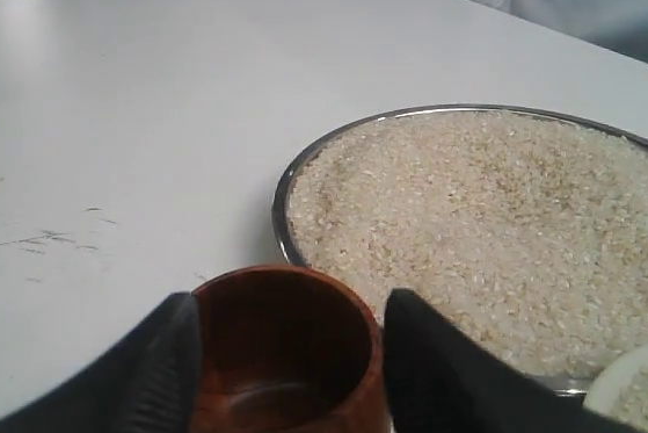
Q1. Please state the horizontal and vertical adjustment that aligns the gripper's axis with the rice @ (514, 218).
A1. Right 12.2 centimetres / down 3.8 centimetres.

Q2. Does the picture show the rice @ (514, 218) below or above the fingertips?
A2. Above.

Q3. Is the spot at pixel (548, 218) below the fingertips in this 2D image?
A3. No.

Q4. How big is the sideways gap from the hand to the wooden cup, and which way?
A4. Left 0.6 centimetres.

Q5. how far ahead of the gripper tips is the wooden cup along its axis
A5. 7.8 centimetres.

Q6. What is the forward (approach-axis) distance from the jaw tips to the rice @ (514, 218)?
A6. 18.0 centimetres.

